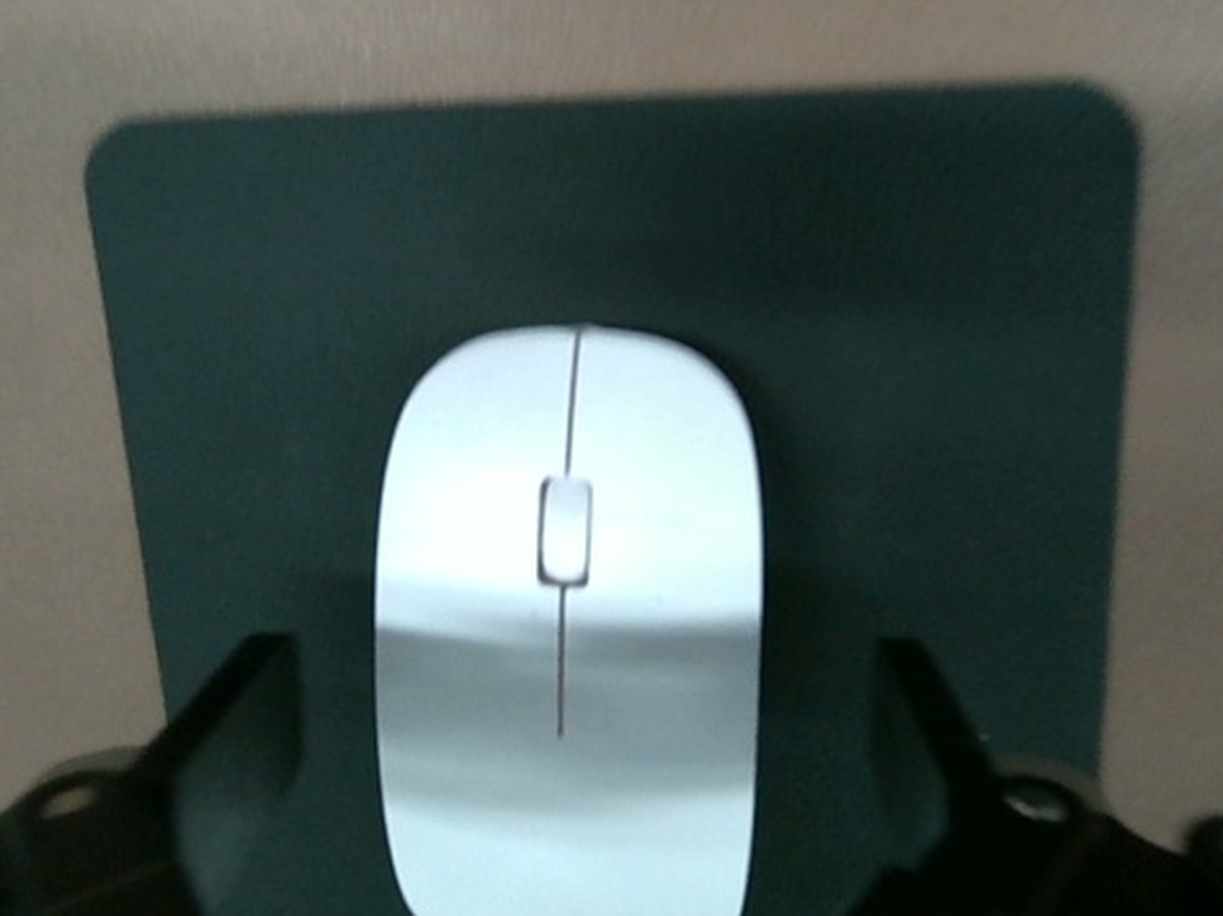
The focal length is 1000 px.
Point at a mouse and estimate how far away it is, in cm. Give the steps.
Pixel: (568, 519)
Edges: (375, 625), (759, 625)
Apparent span = 759 − 375 = 384 px
Physical span ≈ 5.5 cm
Depth = focal length × physical span ÷ apparent span = 1000 × 5.5 ÷ 384 = 14.3 cm
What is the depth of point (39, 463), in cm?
17.0
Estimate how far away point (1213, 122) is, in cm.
14.7
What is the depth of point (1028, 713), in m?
0.167
